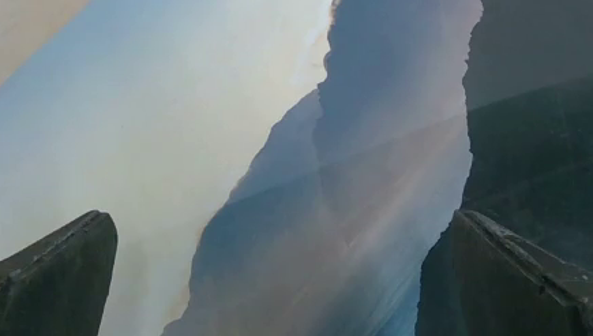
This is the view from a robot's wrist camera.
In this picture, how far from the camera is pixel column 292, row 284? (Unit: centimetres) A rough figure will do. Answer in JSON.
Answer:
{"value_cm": 19}
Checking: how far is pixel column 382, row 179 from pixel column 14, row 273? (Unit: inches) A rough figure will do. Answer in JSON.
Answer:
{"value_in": 5}
